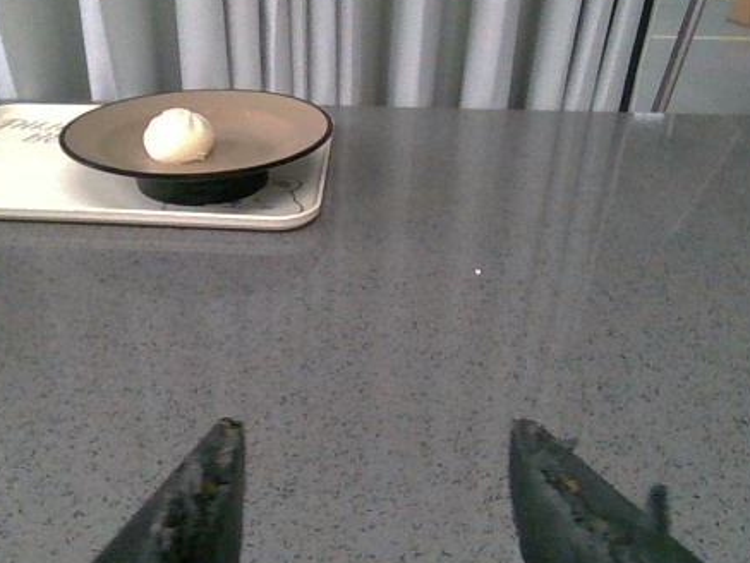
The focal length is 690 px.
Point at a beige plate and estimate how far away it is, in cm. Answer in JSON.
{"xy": [263, 129], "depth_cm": 63.1}
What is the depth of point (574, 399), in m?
0.352
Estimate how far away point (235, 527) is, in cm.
9.0
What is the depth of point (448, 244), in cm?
50.6
